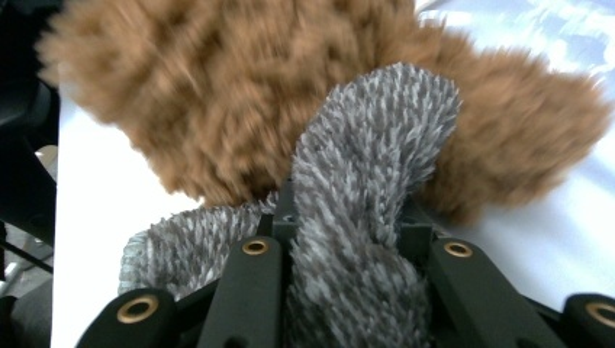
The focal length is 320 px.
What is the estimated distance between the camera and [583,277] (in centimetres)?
12.9

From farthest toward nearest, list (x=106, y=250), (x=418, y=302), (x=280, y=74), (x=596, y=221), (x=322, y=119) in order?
1. (x=106, y=250)
2. (x=596, y=221)
3. (x=280, y=74)
4. (x=322, y=119)
5. (x=418, y=302)

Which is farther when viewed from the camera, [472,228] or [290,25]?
[472,228]

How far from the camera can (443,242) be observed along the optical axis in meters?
0.074

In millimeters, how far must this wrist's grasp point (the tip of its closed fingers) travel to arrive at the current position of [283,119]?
33

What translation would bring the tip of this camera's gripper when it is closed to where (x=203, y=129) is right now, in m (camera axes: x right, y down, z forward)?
(-0.051, -0.025, 0.016)

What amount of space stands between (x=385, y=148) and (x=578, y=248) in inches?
4.61

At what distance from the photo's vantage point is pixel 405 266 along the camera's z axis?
7.0cm

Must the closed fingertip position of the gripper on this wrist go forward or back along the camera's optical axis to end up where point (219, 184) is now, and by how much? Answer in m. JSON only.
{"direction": "forward", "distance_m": 0.028}

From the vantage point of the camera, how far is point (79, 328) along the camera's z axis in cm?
18.3

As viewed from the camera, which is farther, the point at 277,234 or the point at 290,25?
the point at 290,25

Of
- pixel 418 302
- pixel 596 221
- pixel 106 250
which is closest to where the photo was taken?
pixel 418 302

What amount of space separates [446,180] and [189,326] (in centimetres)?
10.4

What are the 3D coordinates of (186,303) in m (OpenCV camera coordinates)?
(-0.025, 0.027, 0.065)

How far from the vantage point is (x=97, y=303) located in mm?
189

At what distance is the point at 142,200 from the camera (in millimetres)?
226

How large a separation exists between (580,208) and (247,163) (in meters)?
0.151

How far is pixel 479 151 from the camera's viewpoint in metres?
0.116

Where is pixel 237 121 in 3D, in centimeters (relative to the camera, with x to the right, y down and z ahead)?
(-2.7, -2.0, 12.0)

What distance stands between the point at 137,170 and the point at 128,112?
135mm

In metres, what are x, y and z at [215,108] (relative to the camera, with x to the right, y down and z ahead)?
(-0.036, -0.026, 0.123)

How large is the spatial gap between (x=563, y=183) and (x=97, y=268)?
0.271 m

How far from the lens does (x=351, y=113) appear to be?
0.288 feet

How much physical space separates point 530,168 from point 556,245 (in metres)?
0.050

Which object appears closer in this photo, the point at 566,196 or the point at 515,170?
the point at 515,170

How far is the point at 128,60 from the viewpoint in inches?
4.59

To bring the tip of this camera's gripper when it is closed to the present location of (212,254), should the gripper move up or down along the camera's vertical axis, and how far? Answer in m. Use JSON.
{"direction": "down", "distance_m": 0.018}
